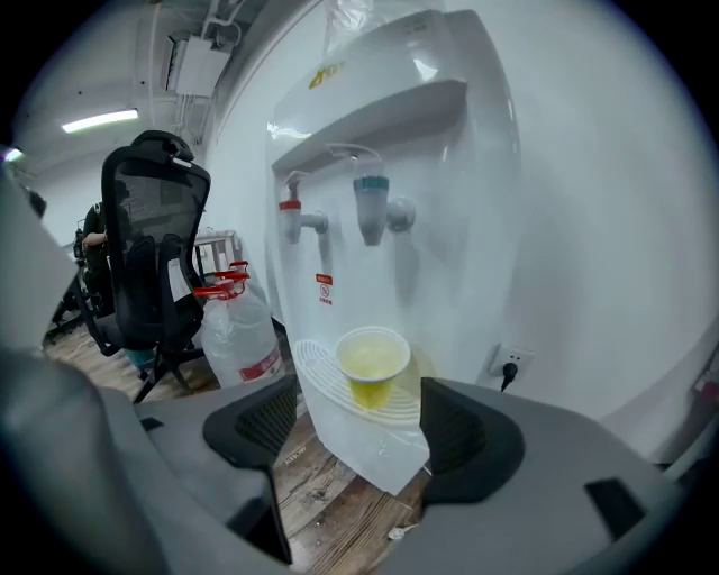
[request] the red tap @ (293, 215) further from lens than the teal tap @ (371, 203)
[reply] yes
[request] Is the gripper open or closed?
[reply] The gripper is open.
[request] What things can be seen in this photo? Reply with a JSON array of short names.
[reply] ["water dispenser", "cup", "drip tray", "office chair", "plastic water bottles", "wall socket", "black plug", "gripper", "person", "ceiling light"]
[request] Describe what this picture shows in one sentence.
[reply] A gripper with dark fingertips reaches towards a cup of yellowish liquid on the drip tray of a white water dispenser, with a black office chair and clear plastic bottles to the left.
